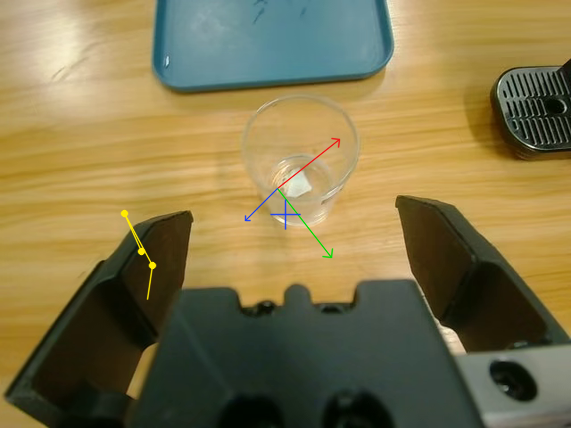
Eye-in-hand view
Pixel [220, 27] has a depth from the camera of 277 mm.
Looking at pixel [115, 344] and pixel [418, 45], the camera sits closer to pixel [115, 344].
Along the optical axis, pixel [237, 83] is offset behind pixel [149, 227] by 165 mm.
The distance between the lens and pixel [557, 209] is 232 mm.
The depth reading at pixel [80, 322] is 63 mm.
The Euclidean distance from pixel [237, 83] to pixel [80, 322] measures 252 mm.
